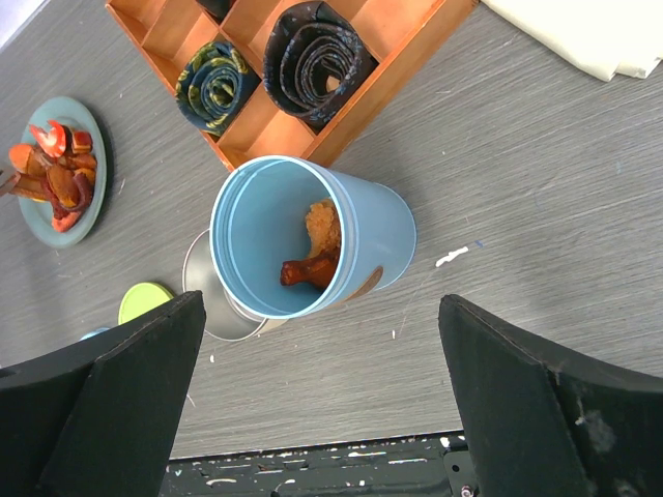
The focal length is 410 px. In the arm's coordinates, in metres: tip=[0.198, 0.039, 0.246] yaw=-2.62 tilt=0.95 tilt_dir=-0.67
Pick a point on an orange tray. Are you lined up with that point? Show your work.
Orange tray: at (265, 134)
Where the gripper would land if lowered vertically: (447, 269)
Offset right in the image: about -0.192 m
Offset up in the image: about 0.141 m
Image right, in the arm's axes = (cos(yaw), sin(yaw)) = (cos(-2.62), sin(-2.62)) = (-0.867, -0.498)
Image up, in the arm's axes = (-sin(yaw), cos(yaw)) = (0.498, -0.867)
Move = offset right * image right + offset up * image up = -0.192 * (-0.867, -0.498) + 0.141 * (0.498, -0.867) = (0.237, -0.027) m
New position = tip + move = (0.198, 0.039) + (0.237, -0.027) = (0.435, 0.012) m
Distance to move = sqrt(0.237^2 + (-0.027)^2) = 0.239 m
Lined up (within 0.02 m)? 0.239 >= 0.02, so no
